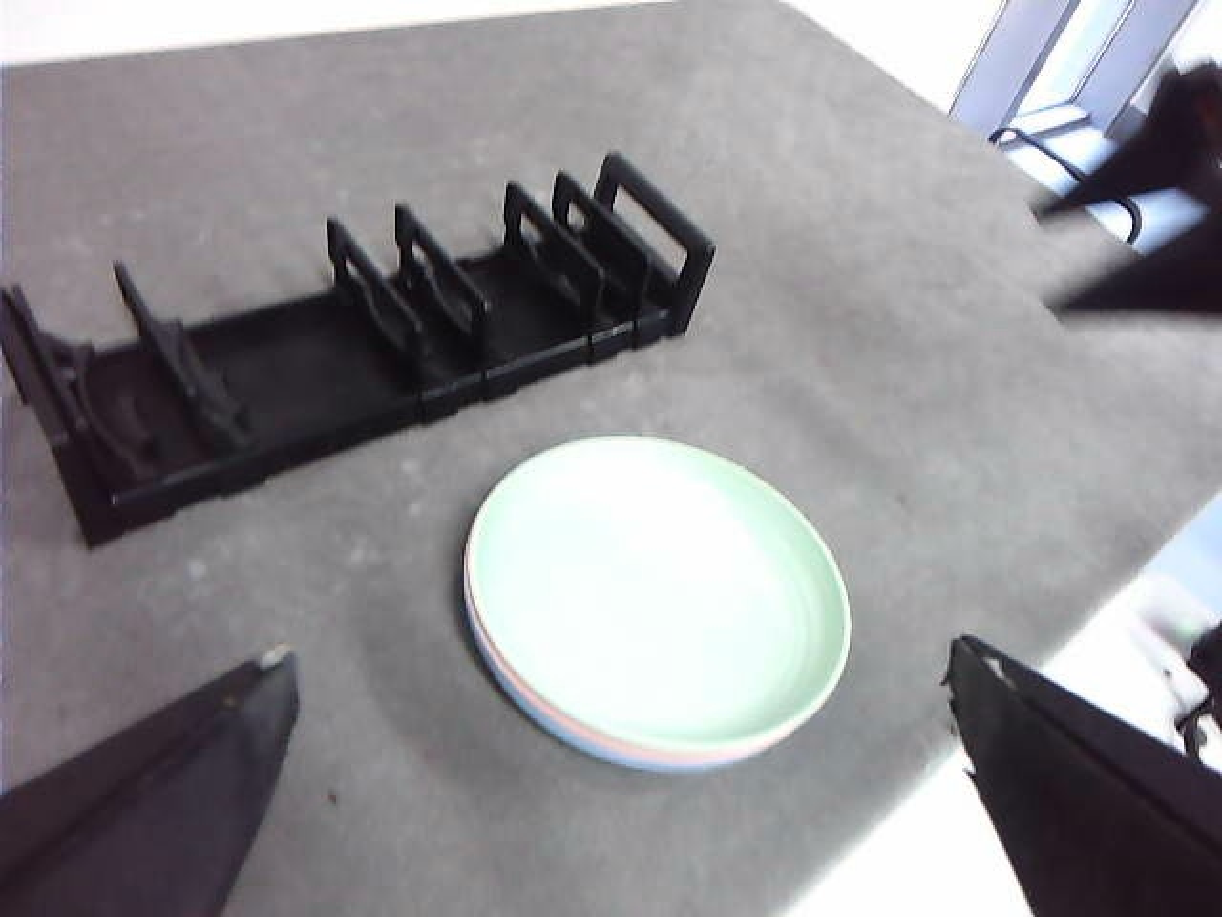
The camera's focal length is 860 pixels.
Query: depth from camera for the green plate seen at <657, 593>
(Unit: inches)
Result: 19.1 inches
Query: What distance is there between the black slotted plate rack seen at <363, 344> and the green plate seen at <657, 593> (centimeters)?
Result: 24.7 centimeters
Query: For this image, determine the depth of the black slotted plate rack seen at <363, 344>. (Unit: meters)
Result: 0.555 meters
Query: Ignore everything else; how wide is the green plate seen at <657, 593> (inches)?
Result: 8.2 inches
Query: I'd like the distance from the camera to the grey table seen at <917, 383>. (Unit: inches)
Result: 26.7 inches
